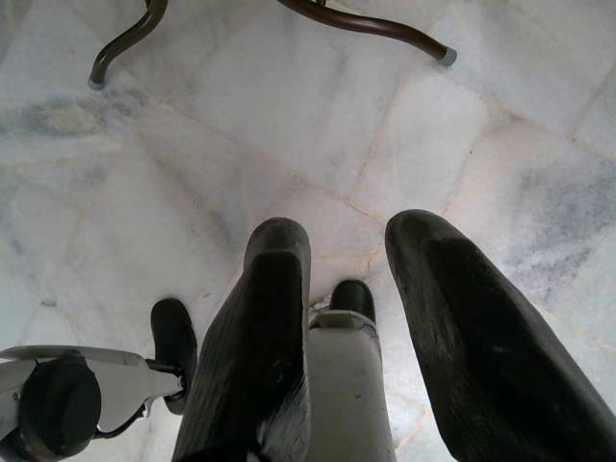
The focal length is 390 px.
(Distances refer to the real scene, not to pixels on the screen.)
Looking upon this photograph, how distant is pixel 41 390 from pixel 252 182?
0.426 meters

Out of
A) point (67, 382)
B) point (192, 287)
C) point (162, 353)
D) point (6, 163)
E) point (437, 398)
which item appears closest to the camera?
point (437, 398)

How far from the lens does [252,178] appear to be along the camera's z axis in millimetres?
669

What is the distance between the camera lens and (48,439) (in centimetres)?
31.1

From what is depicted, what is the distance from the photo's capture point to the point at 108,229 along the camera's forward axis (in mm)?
699

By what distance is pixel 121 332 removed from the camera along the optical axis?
0.679 meters

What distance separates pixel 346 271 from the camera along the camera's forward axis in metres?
0.635

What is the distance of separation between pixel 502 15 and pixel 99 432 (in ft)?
2.612

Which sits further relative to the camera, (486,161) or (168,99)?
(168,99)

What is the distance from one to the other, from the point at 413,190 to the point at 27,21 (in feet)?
2.614

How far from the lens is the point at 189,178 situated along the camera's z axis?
68.4cm

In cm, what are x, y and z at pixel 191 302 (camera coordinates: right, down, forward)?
(-19.9, 13.0, 66.3)

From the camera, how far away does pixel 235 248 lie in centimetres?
66.0

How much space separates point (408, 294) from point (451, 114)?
61.9 cm

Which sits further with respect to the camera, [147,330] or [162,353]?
[147,330]

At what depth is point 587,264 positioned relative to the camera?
0.598m

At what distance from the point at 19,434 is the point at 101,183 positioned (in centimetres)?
49.7

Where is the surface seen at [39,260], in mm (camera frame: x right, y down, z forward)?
(-495, 62, 717)

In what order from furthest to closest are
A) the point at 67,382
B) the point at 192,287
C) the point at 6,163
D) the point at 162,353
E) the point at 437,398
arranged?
the point at 6,163
the point at 192,287
the point at 162,353
the point at 67,382
the point at 437,398

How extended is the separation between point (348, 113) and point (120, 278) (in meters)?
0.490

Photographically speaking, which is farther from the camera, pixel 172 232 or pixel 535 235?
pixel 172 232

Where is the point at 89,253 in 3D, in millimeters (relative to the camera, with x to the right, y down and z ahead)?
(-393, 49, 700)

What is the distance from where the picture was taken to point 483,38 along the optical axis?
63.5 centimetres
